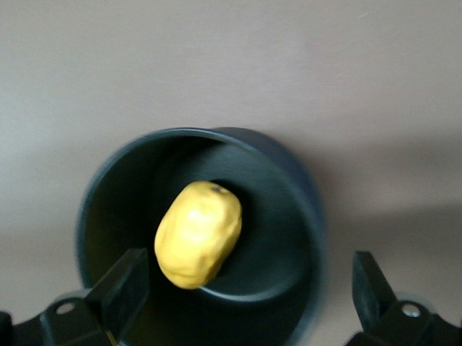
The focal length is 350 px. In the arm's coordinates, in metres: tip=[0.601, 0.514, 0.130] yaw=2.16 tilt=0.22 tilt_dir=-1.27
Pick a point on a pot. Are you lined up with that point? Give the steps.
Pot: at (278, 224)
Going straight down, the gripper lands at: (294, 195)
Gap right in the picture ≈ -0.013 m
Gap up in the picture ≈ -0.025 m
Picture right, in the arm's axes = (cos(yaw), sin(yaw)) = (cos(2.16), sin(2.16)) = (-0.556, 0.831)
Picture up, in the arm's axes = (-sin(yaw), cos(yaw)) = (-0.831, -0.556)
Move = gap right × picture right + gap up × picture up = -0.013 × (-0.556, 0.831) + (-0.025) × (-0.831, -0.556) = (0.028, 0.003) m
Goal = tip + move = (0.601, 0.514) + (0.028, 0.003) = (0.629, 0.517) m
Distance to move = √(0.028² + 0.003²) = 0.028 m
Lined up (within 0.02 m)? 0.028 ≥ 0.02, so no
